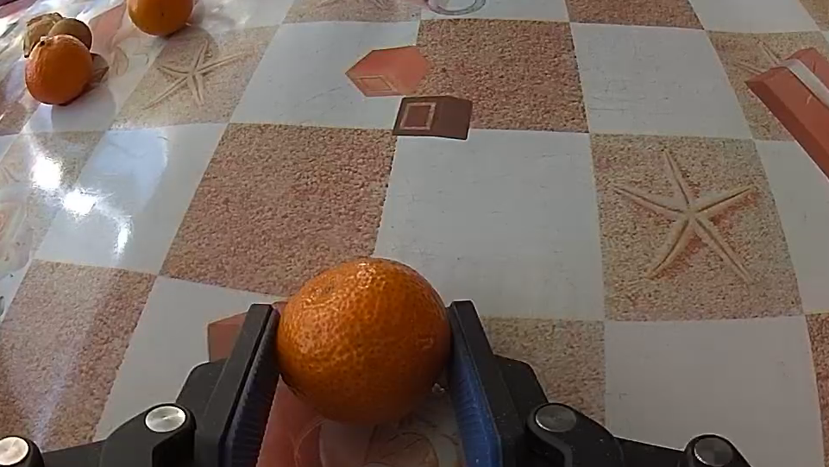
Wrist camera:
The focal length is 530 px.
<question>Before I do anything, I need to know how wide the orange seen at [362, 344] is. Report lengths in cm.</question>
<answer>To fit around the orange seen at [362, 344], the fingers should spread 3.3 centimetres.</answer>
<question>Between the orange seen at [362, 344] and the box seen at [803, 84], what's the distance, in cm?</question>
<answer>From the orange seen at [362, 344] to the box seen at [803, 84] it is 19.4 centimetres.</answer>
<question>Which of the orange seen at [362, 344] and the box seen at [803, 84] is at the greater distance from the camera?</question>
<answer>Of the orange seen at [362, 344] and the box seen at [803, 84], the one farther from the camera is the box.</answer>
